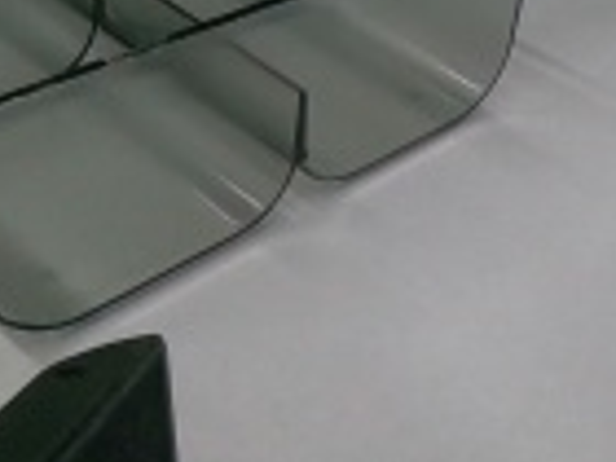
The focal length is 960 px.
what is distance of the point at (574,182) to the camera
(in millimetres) 195 mm
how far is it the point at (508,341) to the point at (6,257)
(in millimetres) 79 mm
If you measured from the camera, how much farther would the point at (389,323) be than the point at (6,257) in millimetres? 22 mm
